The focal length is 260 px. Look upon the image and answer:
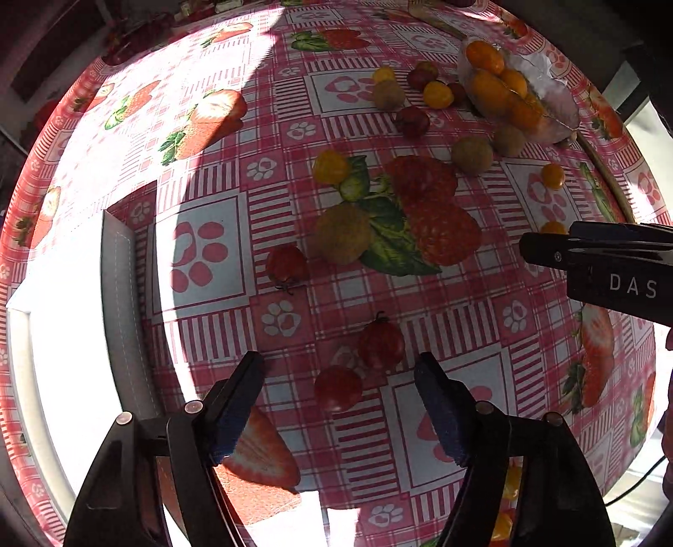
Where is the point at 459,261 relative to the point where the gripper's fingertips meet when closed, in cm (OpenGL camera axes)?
(6.6, 4.9, -0.1)

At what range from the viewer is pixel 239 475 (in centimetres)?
10.6

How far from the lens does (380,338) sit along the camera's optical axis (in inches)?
4.23

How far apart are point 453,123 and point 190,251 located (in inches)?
8.08

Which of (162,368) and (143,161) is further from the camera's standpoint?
(143,161)

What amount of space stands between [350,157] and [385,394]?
0.448 feet

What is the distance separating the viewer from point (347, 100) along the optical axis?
160 millimetres

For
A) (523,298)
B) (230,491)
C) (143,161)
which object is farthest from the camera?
(143,161)

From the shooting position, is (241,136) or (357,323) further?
(241,136)

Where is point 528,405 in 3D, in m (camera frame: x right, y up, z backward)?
(0.113, -0.071, -0.113)

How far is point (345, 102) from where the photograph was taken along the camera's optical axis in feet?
0.523

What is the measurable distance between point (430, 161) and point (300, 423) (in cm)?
17.0

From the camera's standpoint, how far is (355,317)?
12.5 cm

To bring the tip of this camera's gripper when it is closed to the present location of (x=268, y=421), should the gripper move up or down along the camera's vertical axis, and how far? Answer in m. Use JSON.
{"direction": "down", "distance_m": 0.032}

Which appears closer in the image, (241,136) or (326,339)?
(326,339)

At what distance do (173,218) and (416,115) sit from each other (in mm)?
169

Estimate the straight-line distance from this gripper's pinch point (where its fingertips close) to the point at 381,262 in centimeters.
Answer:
5.2

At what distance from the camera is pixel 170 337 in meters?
0.121

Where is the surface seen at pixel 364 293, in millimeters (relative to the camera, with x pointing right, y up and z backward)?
(12, -3, -128)

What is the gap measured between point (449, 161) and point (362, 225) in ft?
0.289

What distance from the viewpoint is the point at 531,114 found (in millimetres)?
126

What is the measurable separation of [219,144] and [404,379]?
191 mm

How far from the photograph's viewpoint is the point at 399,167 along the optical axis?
0.424ft

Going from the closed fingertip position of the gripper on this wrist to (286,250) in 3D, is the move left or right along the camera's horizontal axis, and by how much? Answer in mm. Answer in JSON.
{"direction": "left", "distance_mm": 24}

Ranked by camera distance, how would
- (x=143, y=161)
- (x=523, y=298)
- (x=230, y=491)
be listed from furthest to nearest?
1. (x=143, y=161)
2. (x=523, y=298)
3. (x=230, y=491)

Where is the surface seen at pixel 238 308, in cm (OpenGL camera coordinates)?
(-5.2, -1.1, -12.6)

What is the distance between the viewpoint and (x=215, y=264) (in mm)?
132
